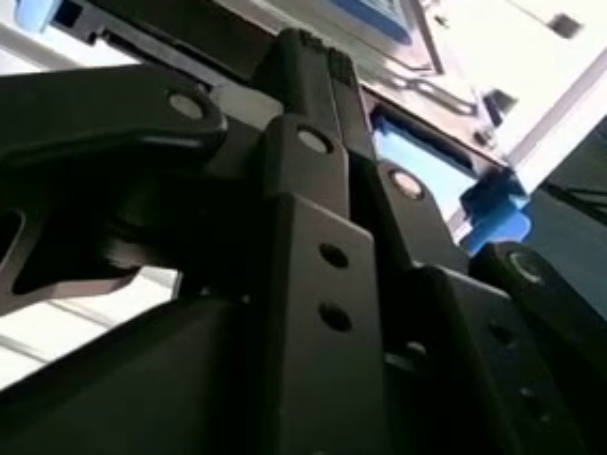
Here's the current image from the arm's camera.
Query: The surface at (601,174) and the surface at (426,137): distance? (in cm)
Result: Just about 130.1 cm.
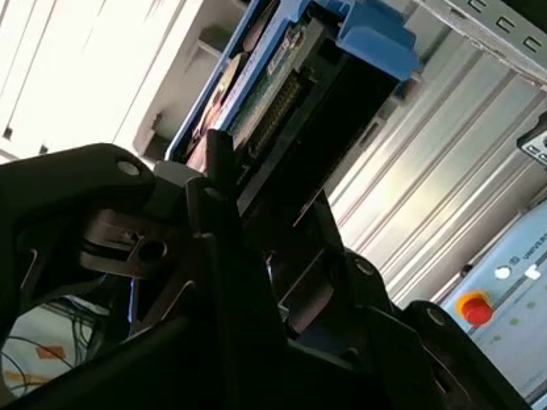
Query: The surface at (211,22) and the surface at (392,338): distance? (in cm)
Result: Just about 42.7 cm.
